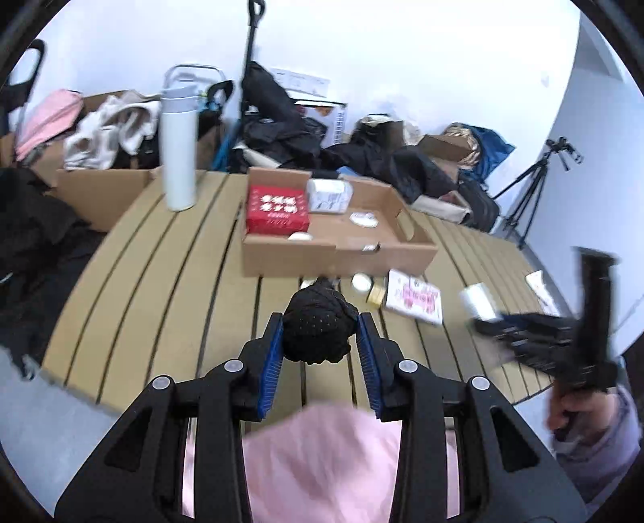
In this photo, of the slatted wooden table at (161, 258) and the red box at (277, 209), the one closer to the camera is the slatted wooden table.
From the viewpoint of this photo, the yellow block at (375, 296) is 36.1 cm away.
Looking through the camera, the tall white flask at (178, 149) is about 32.6 cm away.
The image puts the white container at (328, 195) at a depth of 46.1 cm.
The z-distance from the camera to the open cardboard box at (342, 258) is 35.1 cm.
